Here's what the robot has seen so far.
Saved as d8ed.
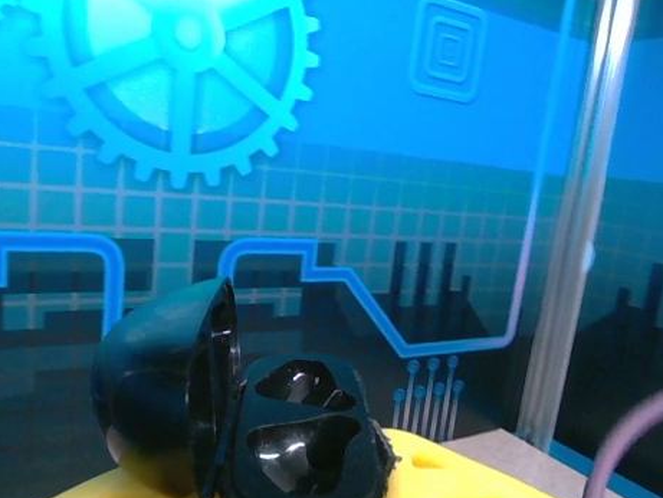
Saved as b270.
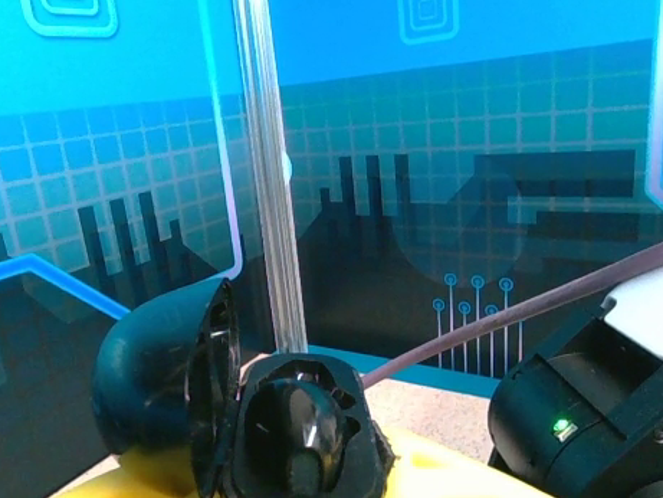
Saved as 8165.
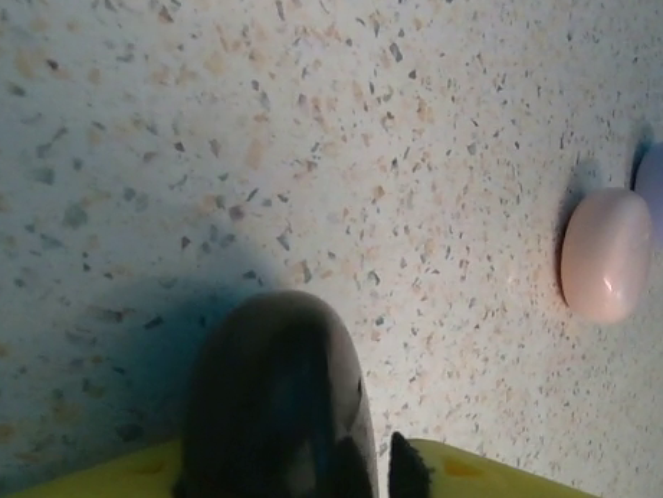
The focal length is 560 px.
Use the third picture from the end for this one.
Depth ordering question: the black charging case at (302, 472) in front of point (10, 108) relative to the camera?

Yes

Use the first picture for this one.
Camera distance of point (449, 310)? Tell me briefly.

From the lens, point (449, 310) is about 786 mm away.

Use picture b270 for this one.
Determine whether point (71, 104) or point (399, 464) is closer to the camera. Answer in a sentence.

Of point (399, 464) and point (71, 104), the one nearer the lens is point (399, 464).

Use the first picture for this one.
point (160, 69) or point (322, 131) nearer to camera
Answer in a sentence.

Looking at point (160, 69) and point (322, 131), the camera sits closer to point (160, 69).

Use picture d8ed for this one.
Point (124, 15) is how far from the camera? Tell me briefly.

In camera coordinates, point (124, 15) has a depth of 494 mm.

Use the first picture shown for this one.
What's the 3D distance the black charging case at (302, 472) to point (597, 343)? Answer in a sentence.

The black charging case at (302, 472) and point (597, 343) are 876 mm apart.

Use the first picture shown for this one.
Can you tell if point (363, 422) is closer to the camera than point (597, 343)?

Yes

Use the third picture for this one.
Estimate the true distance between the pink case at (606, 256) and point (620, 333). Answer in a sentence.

Going straight from the pink case at (606, 256) to point (620, 333) covers 90 mm.

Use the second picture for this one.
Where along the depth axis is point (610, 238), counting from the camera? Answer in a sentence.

The distance from the camera to point (610, 238) comes out to 651 mm.

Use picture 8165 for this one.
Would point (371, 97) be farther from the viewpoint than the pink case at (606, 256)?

No

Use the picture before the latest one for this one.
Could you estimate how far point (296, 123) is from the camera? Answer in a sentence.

Seen from the camera, point (296, 123) lies at a depth of 828 mm.

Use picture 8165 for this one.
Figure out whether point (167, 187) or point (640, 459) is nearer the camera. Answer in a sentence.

From the camera's viewpoint, the closer of point (640, 459) and point (167, 187) is point (167, 187).

